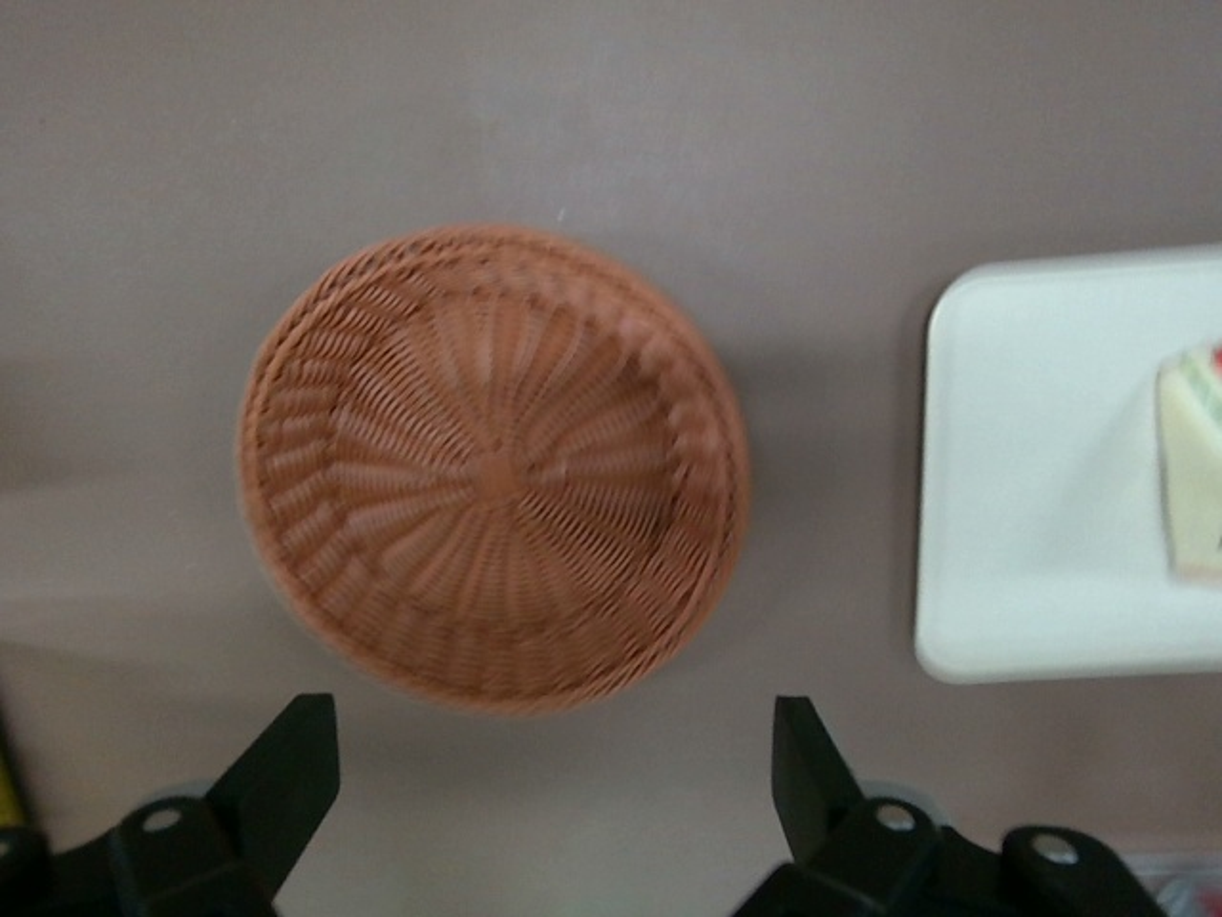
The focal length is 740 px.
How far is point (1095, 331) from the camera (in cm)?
43.5
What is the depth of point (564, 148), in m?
0.418
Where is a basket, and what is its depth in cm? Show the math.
Position in the image: (493, 444)
Opposite edges: (241, 469), (747, 469)
Span in the image = 747 − 241 = 506 px
Actual span ≈ 28.6 cm
Distance from the camera = focal length × actual span ÷ span in the image = 740 × 28.6 ÷ 506 = 41.8 cm
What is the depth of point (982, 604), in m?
0.488
